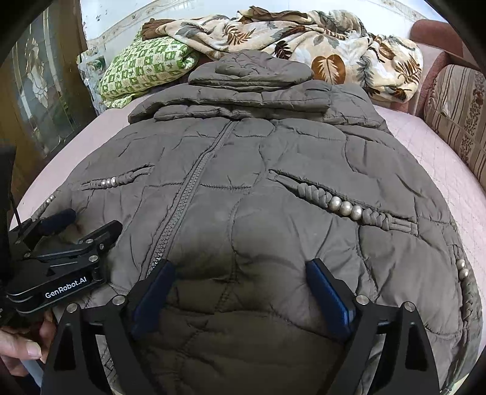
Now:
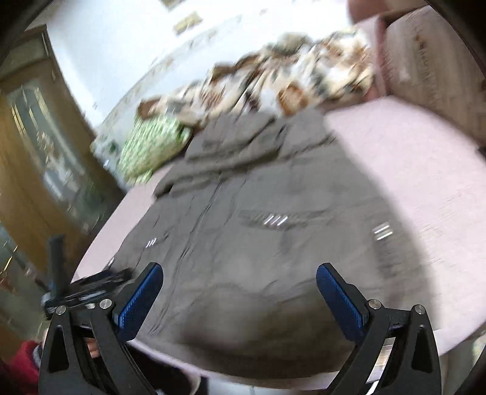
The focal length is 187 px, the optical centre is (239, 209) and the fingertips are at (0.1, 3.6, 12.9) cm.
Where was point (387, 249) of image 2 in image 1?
[466, 289]
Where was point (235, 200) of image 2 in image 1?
[264, 150]
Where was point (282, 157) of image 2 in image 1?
[326, 121]
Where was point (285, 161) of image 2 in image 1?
[333, 127]
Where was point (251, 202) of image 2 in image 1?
[292, 162]
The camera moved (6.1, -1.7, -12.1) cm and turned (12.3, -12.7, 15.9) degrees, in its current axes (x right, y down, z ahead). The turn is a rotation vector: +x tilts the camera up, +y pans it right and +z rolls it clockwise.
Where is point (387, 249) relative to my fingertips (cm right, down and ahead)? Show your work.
Same point in image 1: (466, 289)
Lens distortion: too large to triangulate
Depth ≈ 11.8 cm
Right of the camera ≈ 12.4 cm
Down from the camera ≈ 3.4 cm
From the fingertips = (right, down, depth) − fingertips = (12.4, 3.4, 11.8) − (0.1, 3.6, 12.9) = (12.3, -0.2, -1.1) cm
Between the fingers? no
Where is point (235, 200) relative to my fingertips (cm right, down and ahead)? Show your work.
Same point in image 1: (264, 150)
Lens distortion: small
Without the rotation = (264, 150) rotated by (-12.3, 12.7, -15.9) degrees = (293, 180)
Disparity in x = 293 − 235 = 58 px
Pixels from centre = 293 − 239 = 54 px
Depth = (focal length × move right − pixels from centre × move ahead) / disparity = (187 × 6.1 − 54 × (-12.1)) / 58 = (1140.7 − (-653.4)) / 58 = 1794.1 / 58 = 30.9 cm
Right of the camera ≈ -0.8 cm
Down from the camera ≈ -1.4 cm
From the fingertips = (right, down, depth) − fingertips = (-0.8, -1.4, 30.9) − (0.1, 3.6, 12.9) = (-0.9, -5.0, 18.0) cm
Between the fingers? no
